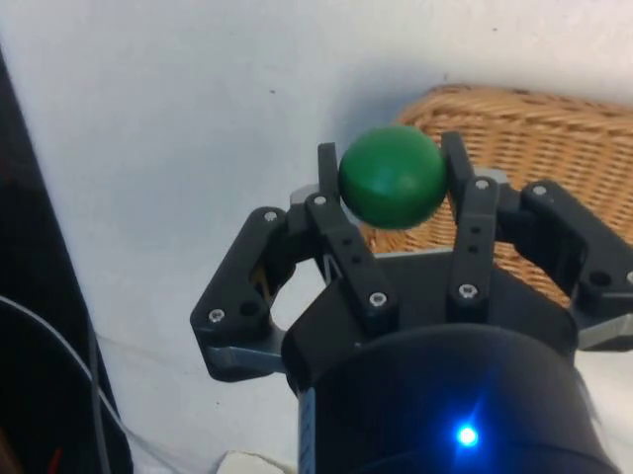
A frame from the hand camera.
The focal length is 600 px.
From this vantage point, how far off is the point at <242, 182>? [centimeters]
46.4 cm
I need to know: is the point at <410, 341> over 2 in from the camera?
yep
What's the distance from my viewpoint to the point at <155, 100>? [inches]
16.6 in
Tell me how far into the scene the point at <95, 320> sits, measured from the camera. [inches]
23.6 in
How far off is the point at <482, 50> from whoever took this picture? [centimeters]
37.6 cm
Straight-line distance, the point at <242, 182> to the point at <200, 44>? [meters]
0.110 m
